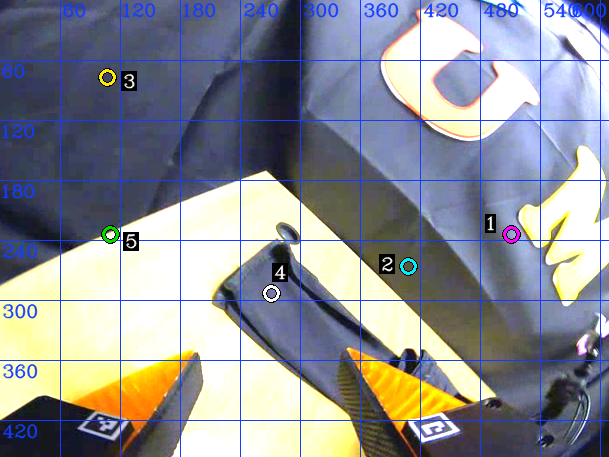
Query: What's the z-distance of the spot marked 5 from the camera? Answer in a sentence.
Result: The z-distance from the camera to the spot marked 5 is 25.5 centimetres.
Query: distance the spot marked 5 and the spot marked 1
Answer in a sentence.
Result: The spot marked 5 and the spot marked 1 are 70.0 centimetres apart.
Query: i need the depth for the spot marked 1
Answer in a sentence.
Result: Along the camera's viewing axis, the spot marked 1 is 48.9 centimetres out.
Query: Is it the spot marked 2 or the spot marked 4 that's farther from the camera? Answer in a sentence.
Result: Looking at the spot marked 2 and the spot marked 4, the one further back is the spot marked 2.
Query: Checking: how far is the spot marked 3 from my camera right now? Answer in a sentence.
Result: Looking through the camera, the spot marked 3 is about 37.6 centimetres away.
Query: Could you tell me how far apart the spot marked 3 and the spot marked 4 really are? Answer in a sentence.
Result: The Euclidean distance from the spot marked 3 to the spot marked 4 measures 55.7 centimetres.
